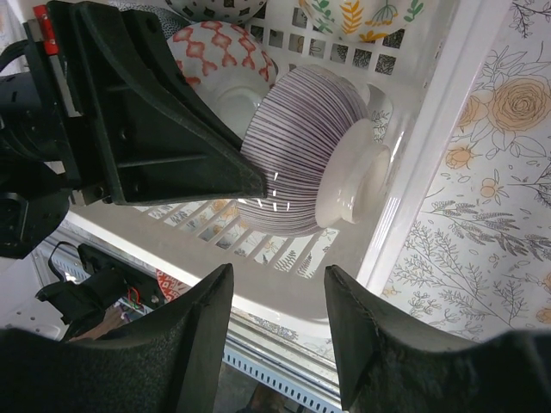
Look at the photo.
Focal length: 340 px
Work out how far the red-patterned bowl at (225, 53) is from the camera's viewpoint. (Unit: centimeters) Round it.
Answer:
24cm
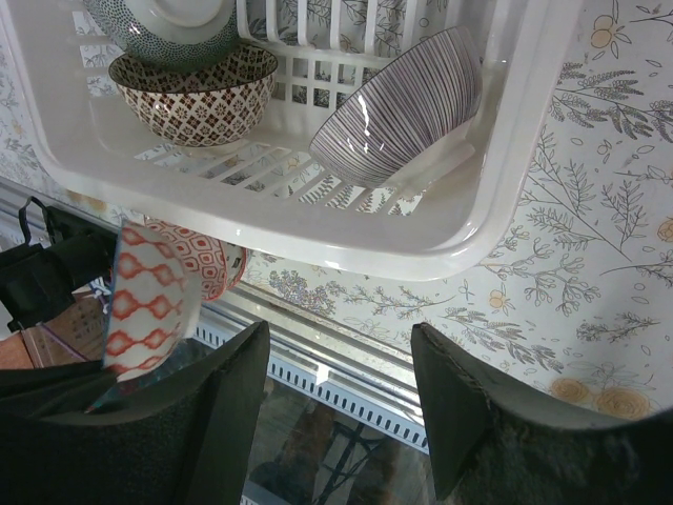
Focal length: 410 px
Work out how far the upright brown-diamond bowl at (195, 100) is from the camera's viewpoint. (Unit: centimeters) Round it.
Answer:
26cm
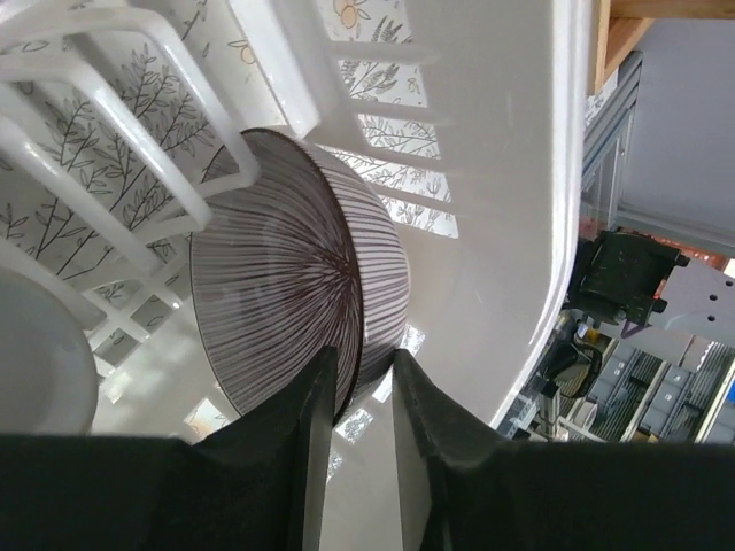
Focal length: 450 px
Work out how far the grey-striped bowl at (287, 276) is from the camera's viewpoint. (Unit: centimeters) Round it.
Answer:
19cm
